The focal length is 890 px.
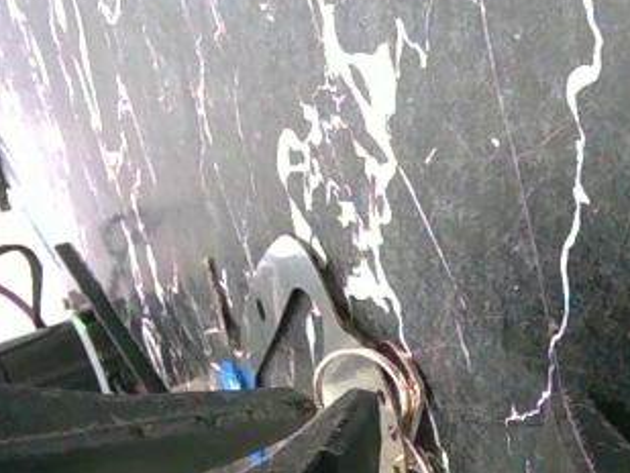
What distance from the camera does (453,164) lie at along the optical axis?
157 millimetres

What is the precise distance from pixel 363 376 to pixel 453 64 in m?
0.091

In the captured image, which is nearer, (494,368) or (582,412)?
(582,412)

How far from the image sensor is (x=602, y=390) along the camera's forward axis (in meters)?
0.135

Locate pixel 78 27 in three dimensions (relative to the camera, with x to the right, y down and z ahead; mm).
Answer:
(-90, -82, 384)

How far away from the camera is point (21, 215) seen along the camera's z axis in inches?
30.90

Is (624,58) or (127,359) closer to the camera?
(624,58)

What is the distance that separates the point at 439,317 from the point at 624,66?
8.0 centimetres

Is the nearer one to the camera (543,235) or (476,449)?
(543,235)

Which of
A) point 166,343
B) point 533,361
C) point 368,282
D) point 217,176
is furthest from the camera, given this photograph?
point 166,343

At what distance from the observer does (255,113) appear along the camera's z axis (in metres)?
0.236

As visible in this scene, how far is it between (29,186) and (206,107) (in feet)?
1.476

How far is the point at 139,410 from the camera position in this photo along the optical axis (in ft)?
0.669

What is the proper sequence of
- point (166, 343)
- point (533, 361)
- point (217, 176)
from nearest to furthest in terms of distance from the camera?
point (533, 361) < point (217, 176) < point (166, 343)

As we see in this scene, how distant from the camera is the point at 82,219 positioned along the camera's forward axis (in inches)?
20.87

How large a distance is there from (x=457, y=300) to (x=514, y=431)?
2.8 centimetres

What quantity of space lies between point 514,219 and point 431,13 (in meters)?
0.037

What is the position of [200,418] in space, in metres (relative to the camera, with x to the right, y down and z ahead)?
(-0.024, 0.041, 0.203)

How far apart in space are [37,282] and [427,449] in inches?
21.04

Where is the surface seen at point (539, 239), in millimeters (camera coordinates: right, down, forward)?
(36, 0, 140)

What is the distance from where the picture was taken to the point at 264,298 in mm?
274

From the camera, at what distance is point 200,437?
20.3cm

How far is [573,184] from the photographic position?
128 millimetres
